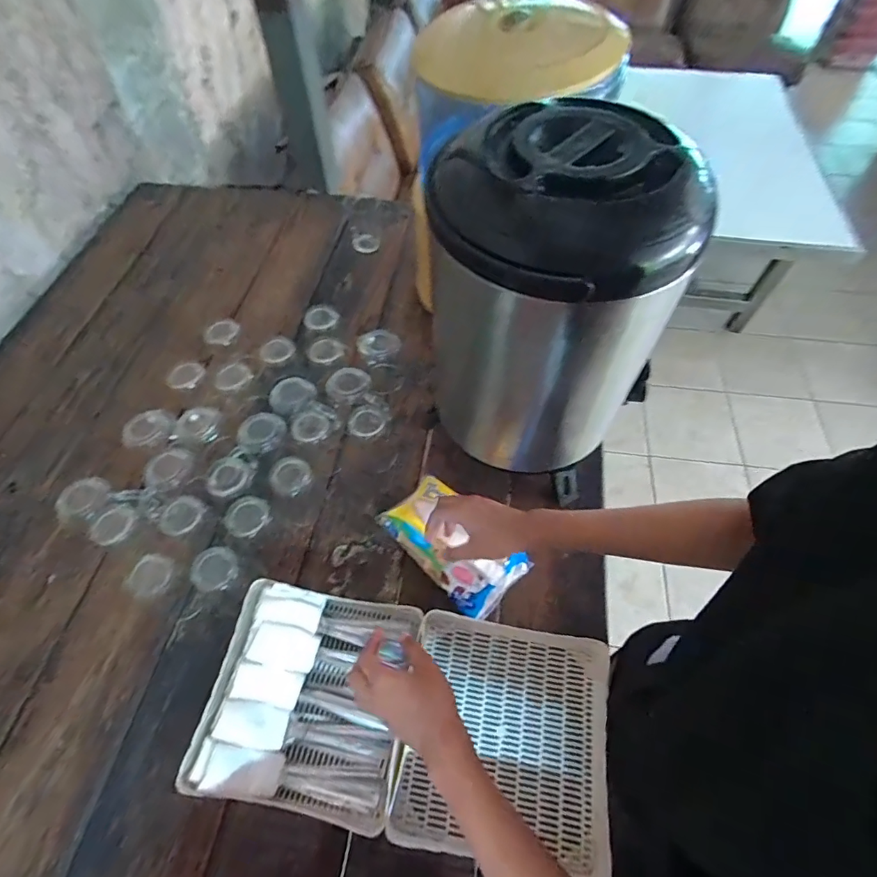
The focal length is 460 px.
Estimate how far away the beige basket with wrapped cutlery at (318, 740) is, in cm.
52.4
